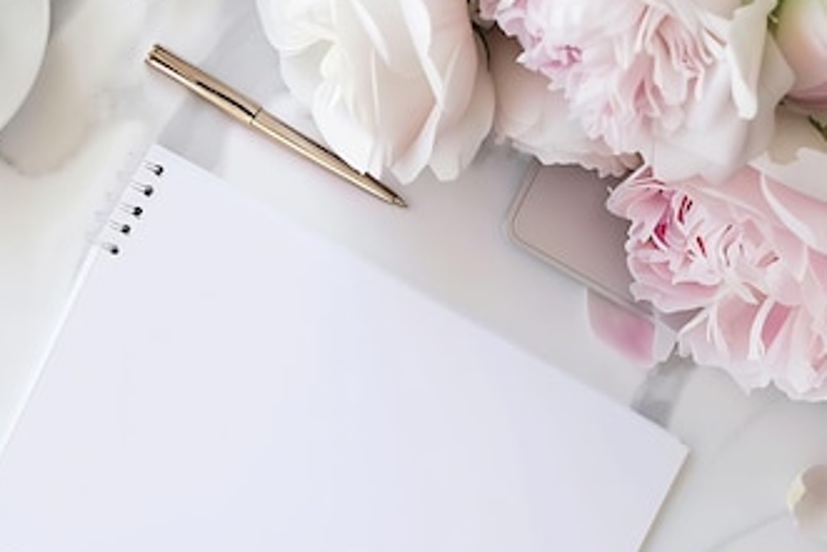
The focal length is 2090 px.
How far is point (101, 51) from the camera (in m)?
1.042
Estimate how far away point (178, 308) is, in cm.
103.0
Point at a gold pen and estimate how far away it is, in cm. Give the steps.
Pixel: (263, 121)
Endpoints: (151, 53), (403, 203)
Apparent size = √((403 − 151)² + (203 − 53)²) = 293 px
Real size ≈ 14.4 cm
Distance = focal length × real size / apparent size = 2090 × 14.4 / 293 = 102.7 cm
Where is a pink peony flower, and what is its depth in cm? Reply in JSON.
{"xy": [793, 266], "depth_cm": 84.2}
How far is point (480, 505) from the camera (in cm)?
103.3
